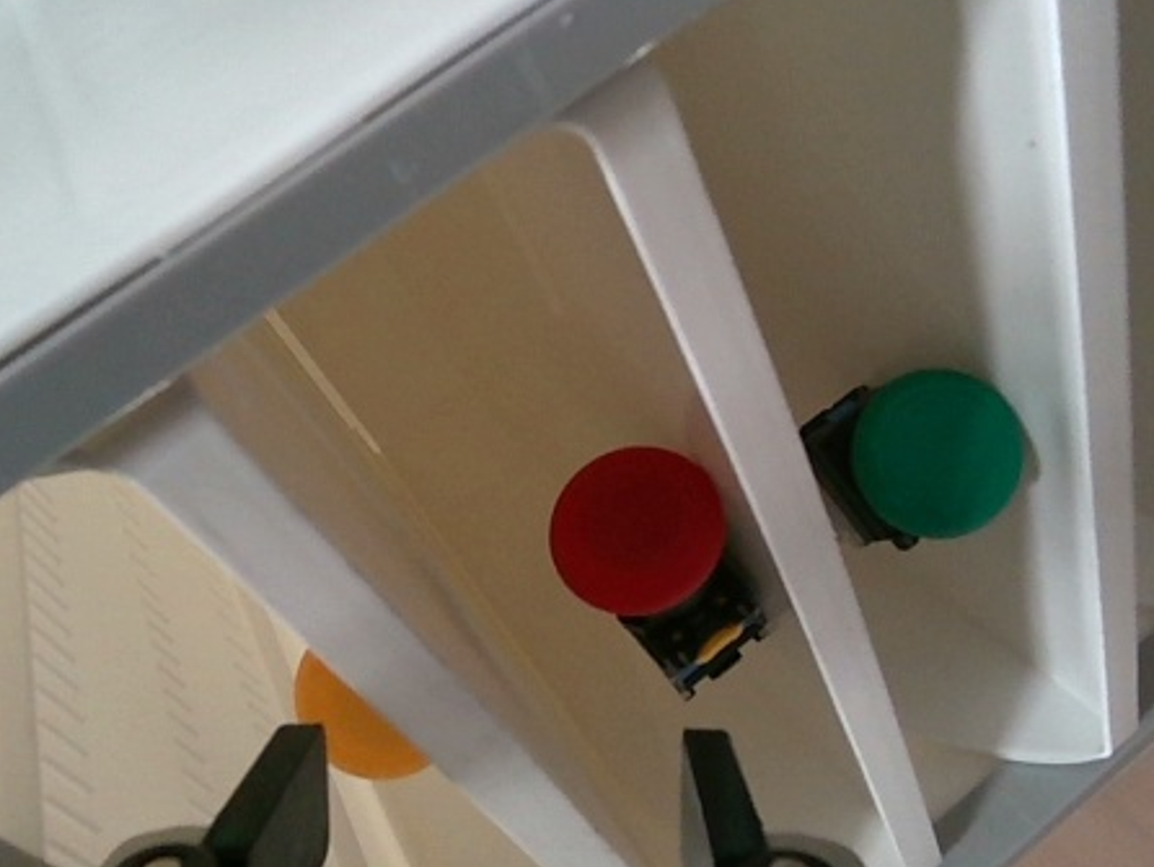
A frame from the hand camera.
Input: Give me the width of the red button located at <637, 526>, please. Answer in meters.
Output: The red button located at <637, 526>: about 0.038m.
